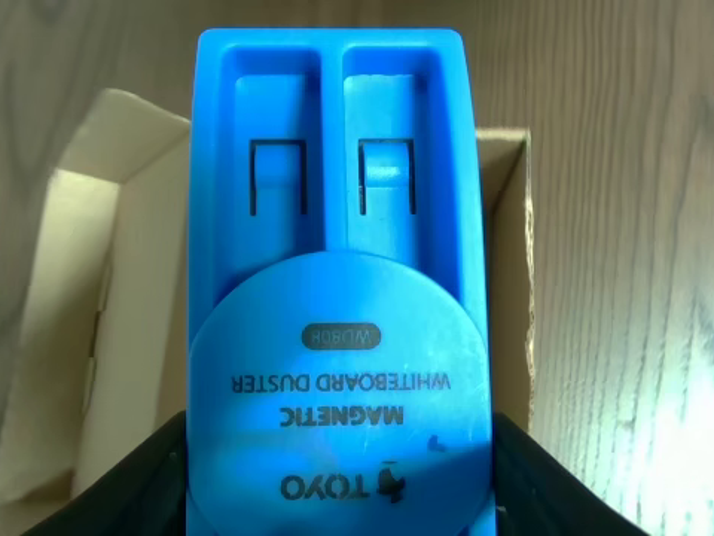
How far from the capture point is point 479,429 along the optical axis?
0.253 ft

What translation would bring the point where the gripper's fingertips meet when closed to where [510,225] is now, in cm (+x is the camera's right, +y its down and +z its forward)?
(6.7, -5.1, 10.2)

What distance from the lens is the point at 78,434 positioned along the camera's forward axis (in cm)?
29.3

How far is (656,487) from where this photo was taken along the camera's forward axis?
0.24 metres

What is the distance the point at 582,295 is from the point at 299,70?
0.23 m

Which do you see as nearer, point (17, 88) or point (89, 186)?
point (89, 186)

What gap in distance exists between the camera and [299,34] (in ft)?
0.30

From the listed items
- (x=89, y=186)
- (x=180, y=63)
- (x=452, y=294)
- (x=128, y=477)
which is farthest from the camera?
(x=180, y=63)

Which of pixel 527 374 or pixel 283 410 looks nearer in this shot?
pixel 283 410

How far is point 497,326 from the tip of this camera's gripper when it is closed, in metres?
0.12

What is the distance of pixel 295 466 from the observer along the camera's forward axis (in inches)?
2.88

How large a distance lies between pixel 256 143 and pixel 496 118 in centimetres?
23.5

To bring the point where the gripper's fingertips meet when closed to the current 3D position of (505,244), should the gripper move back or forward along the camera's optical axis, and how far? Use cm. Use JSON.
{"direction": "forward", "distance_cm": 10.6}

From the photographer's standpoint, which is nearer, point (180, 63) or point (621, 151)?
point (621, 151)

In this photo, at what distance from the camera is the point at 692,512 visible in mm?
241

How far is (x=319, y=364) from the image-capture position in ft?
0.25

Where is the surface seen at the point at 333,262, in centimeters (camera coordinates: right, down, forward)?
(-0.4, -0.1, 7.9)

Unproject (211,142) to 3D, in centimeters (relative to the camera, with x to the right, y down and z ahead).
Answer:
(-2.6, -2.2, 8.5)

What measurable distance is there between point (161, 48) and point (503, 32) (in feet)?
0.77

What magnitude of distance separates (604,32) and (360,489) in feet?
1.04

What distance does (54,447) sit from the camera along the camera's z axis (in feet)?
0.92

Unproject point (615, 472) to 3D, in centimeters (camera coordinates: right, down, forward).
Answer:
(13.1, 10.4, 24.9)

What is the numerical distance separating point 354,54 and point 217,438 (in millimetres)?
73

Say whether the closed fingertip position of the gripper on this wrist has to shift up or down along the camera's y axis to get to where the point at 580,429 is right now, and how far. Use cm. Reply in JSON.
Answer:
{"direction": "down", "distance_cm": 5.0}

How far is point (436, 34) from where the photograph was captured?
0.309 feet

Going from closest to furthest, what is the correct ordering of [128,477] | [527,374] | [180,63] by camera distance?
[128,477]
[527,374]
[180,63]

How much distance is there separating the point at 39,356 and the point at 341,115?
273mm
